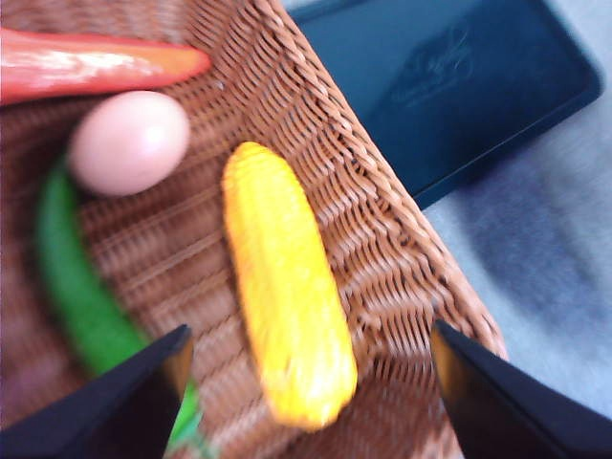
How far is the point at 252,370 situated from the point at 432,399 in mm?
92

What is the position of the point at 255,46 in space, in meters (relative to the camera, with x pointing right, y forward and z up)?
(-0.032, 0.247, 0.104)

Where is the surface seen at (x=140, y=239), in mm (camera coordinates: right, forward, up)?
(-93, 234, -5)

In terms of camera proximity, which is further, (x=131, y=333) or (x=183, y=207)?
(x=183, y=207)

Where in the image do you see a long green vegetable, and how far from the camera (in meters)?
(80, 297), 0.192 meters

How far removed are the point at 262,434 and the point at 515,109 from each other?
289 millimetres

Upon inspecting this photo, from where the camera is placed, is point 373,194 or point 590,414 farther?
point 373,194

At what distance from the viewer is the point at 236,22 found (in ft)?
0.818

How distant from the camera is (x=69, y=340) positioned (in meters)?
0.194

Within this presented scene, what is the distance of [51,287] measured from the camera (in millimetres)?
193

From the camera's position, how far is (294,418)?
19.2 centimetres

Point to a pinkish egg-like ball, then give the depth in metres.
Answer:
(130, 142), 0.210 metres

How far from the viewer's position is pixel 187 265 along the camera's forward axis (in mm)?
237

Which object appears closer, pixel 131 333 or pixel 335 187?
pixel 131 333

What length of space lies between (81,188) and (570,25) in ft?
1.357

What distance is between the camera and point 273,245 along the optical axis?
0.205 metres

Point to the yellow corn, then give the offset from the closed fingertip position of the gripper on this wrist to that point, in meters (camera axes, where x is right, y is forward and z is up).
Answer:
(287, 316), offset (-0.013, 0.071, -0.009)

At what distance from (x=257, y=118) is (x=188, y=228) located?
0.255ft

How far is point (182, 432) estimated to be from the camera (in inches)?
7.53

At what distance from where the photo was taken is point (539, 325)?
29.1cm
